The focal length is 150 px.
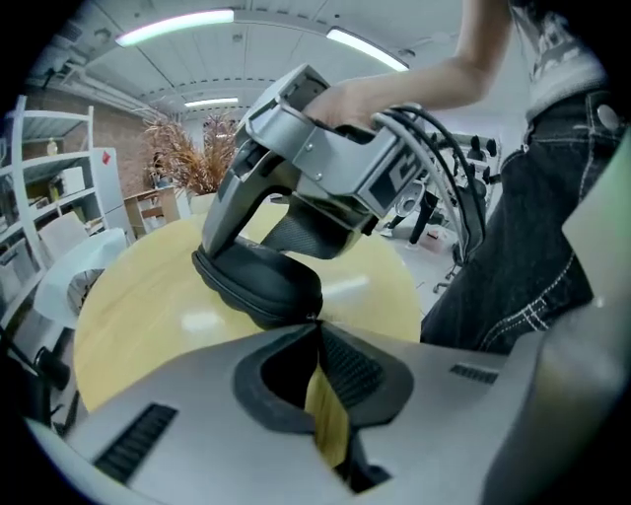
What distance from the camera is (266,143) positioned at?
96 mm

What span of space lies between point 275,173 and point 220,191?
0.175 ft

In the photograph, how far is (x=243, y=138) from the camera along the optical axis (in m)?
0.11

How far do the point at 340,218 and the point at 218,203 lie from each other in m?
0.11

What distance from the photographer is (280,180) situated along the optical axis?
0.381 ft

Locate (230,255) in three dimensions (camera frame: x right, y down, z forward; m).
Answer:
(-0.083, 0.005, 0.131)

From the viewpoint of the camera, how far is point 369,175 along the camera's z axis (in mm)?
91

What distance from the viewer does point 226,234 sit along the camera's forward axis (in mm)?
123

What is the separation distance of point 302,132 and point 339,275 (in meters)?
0.17

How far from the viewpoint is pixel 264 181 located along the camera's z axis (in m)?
0.11

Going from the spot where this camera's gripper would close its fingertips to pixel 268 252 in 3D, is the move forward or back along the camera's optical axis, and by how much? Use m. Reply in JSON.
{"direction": "forward", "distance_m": 0.022}

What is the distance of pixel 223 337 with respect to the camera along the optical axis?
0.359ft

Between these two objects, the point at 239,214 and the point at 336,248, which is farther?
the point at 336,248

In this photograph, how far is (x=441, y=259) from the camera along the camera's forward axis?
1.60 m

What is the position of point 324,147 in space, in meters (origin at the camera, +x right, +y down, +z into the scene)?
(0.006, -0.074, 0.094)

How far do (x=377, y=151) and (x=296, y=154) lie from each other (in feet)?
0.19

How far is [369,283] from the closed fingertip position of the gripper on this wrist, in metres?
0.10

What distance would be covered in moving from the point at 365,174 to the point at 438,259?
2163 mm

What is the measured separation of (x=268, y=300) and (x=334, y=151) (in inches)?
4.86

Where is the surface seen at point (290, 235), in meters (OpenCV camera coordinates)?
(-0.028, -0.016, 0.158)

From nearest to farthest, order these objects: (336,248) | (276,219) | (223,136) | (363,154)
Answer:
(363,154) < (336,248) < (223,136) < (276,219)

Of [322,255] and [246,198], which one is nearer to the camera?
[246,198]

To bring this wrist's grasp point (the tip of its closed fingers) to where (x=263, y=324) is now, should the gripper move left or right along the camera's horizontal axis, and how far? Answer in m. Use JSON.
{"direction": "left", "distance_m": 0.053}

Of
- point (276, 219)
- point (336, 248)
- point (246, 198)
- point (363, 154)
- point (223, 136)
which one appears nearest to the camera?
point (363, 154)

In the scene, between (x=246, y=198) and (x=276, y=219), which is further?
(x=276, y=219)

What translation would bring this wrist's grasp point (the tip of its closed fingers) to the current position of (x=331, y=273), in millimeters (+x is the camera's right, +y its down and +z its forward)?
(14, -21, 94)

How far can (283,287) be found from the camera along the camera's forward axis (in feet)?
0.37
